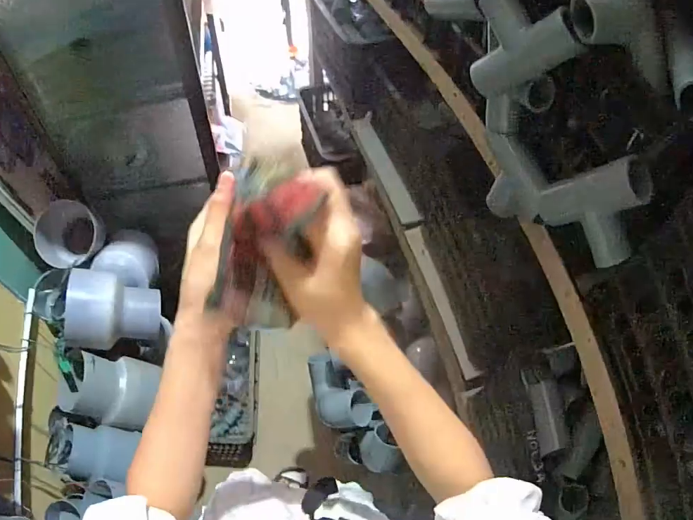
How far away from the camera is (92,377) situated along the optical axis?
63.0 cm

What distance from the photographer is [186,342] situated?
0.966 feet

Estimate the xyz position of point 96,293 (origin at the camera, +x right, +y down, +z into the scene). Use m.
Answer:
(-0.406, 0.054, 0.624)

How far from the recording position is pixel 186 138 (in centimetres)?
78.1

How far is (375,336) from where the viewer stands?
0.328 m

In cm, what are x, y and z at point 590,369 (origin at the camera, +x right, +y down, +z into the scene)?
(22.1, 9.1, 33.2)

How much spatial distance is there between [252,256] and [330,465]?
1062 mm

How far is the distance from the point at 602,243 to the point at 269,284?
0.247 m

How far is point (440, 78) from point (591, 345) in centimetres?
35.0

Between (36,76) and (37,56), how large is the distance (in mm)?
60

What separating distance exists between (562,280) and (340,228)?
8.76 inches

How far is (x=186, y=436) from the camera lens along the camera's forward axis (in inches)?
12.07

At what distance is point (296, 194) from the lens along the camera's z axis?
0.861 feet

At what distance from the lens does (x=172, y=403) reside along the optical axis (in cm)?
29.9

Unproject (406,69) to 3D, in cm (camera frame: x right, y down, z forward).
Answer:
(12.3, -34.2, 73.3)

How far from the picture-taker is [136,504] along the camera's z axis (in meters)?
0.259

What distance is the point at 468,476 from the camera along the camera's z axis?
0.315 m
